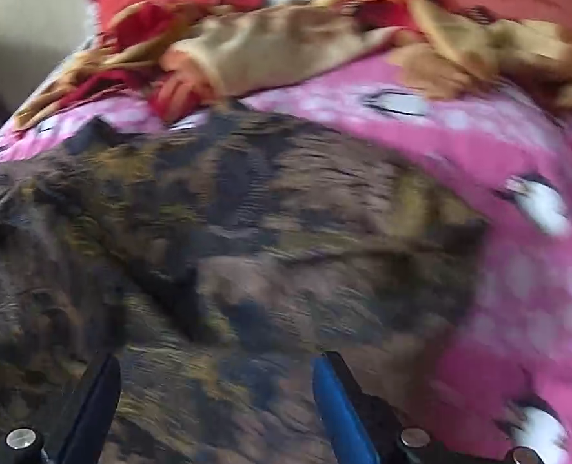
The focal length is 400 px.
Query: What depth would a depth sensor at the camera report for the surface at (130, 260), in centimeters? Round it. Spell it out.
Result: Twenty-six centimetres.
Query: Depth estimate for the surface at (506, 446), please. (in centimeters) Round it. Spell it out.
Result: Seventeen centimetres.
Query: quick q: the surface at (390, 301) under 9.6 centimetres from the cam?
Result: No.
Query: In this picture, how far from the camera is the surface at (537, 173), in centimeters? Round it. Spell it out.
Result: Twenty-two centimetres.
Query: Compute the depth difference, the surface at (30, 144) minus the surface at (55, 154). (in centimeters) Round it. Spell it out.
Result: Seven centimetres.
